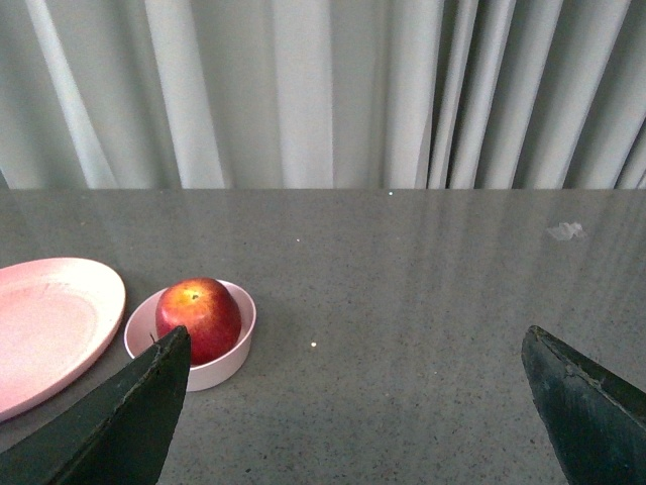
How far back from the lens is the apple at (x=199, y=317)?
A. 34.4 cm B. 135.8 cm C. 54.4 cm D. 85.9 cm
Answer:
A.
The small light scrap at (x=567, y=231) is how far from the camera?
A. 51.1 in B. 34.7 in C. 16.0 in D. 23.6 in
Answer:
D.
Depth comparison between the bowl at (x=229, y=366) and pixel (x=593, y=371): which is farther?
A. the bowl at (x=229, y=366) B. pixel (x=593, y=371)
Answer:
A.
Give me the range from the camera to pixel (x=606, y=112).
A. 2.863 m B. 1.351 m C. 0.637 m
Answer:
C.
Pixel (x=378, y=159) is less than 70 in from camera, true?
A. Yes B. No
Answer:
A.
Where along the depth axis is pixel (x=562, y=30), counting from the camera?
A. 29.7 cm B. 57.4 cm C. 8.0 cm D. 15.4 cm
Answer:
B.
